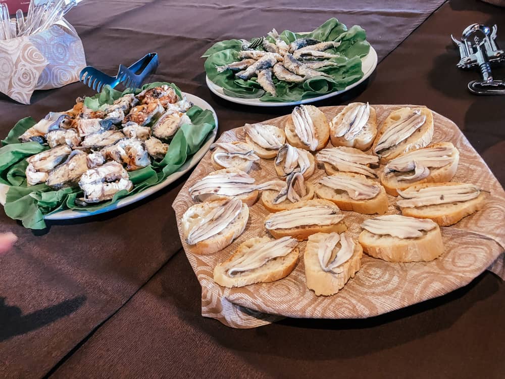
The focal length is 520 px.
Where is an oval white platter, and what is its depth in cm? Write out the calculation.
Pixel: (255, 102)
Edge pixels: (211, 91), (372, 72)
Size in the image = sqrt((372 - 211)^2 + (91 - 72)^2) = 162 px
Real size ≈ 28.5 cm
Distance = focal length * real size / size in the image = 520 * 28.5 / 162 = 91.5 cm
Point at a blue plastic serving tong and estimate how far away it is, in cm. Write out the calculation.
Pixel: (122, 75)
Edge pixels: (81, 81), (158, 64)
Size in the image = sqrt((158 - 81)^2 + (81 - 64)^2) = 79 px
Real size ≈ 15.1 cm
Distance = focal length * real size / size in the image = 520 * 15.1 / 79 = 99.4 cm
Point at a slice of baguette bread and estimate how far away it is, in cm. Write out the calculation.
Pixel: (444, 209)
Edge pixels: (400, 209), (483, 206)
Size in the image = sqrt((483 - 400)^2 + (209 - 206)^2) = 83 px
Real size ≈ 9.6 cm
Distance = focal length * real size / size in the image = 520 * 9.6 / 83 = 60.1 cm
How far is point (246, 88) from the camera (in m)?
0.93
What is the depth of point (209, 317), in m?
0.60
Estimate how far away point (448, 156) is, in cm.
64.8
